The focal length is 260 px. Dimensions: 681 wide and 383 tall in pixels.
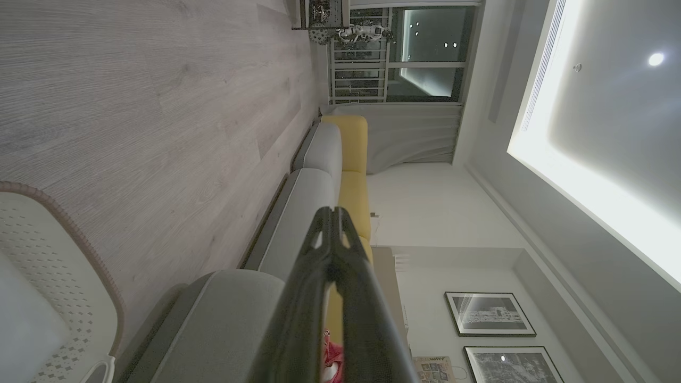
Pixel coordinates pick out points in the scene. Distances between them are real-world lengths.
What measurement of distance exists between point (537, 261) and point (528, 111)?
1741 millimetres

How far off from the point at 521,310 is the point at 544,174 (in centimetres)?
144.8

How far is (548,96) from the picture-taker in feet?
9.543

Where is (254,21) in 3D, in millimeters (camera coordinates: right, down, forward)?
(-428, -825, 1312)

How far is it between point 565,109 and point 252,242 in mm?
3368

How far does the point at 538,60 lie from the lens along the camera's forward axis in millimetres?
2851

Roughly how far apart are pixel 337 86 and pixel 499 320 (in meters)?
3.521

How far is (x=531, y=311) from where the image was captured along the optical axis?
7.378 feet

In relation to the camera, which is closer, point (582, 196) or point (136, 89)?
point (136, 89)

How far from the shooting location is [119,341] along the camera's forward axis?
379 millimetres

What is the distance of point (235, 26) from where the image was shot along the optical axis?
1.096m

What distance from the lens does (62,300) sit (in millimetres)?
359

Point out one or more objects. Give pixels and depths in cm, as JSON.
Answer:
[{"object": "sofa", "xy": [314, 192], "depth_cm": 166.3}]

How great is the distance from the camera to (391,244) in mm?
2605

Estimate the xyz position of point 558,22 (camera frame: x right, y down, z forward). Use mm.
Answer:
(2370, -1725, 2646)

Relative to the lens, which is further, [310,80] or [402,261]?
[310,80]

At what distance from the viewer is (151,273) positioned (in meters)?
0.647

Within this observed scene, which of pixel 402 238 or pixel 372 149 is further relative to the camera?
pixel 372 149
